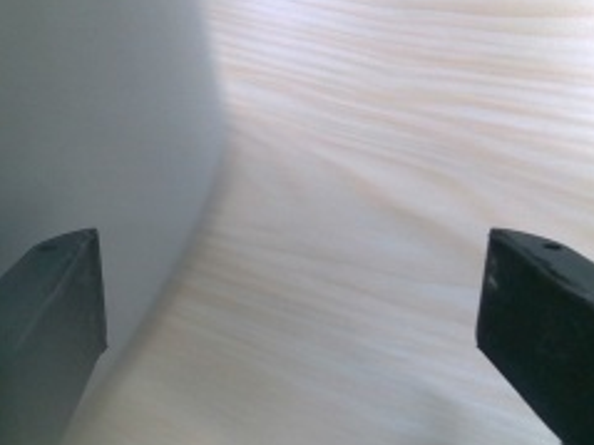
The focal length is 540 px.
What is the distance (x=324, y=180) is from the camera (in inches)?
7.18

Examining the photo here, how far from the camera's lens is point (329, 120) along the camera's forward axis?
0.195 m

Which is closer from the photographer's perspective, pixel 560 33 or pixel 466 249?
pixel 466 249

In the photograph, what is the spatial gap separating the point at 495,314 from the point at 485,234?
2.86 inches

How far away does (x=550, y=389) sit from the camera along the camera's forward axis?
8.6cm

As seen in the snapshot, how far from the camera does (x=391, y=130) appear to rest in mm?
191

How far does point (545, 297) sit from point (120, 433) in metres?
0.114

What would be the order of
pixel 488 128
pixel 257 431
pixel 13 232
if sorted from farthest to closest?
pixel 488 128, pixel 257 431, pixel 13 232

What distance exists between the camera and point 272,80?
20.8cm

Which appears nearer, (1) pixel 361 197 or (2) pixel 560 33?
(1) pixel 361 197

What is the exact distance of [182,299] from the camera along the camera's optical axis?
0.167m

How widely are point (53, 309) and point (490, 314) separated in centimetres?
7.5

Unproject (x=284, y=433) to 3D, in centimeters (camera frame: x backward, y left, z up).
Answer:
(-14.6, 0.4, -5.7)

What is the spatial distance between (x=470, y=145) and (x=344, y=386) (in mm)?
91

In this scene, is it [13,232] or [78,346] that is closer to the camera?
[78,346]

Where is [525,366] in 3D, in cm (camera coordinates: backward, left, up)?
(-9.2, -3.7, -2.4)

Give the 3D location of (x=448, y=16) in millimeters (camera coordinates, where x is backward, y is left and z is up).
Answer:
(-219, -59, 81)

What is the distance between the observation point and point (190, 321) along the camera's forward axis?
0.538 feet

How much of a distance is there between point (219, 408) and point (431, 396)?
0.058 metres

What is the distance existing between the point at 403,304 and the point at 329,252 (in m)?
0.027

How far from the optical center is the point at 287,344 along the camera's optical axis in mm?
158

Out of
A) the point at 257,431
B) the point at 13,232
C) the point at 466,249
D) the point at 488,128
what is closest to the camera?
the point at 13,232

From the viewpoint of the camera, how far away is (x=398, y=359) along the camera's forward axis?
153mm
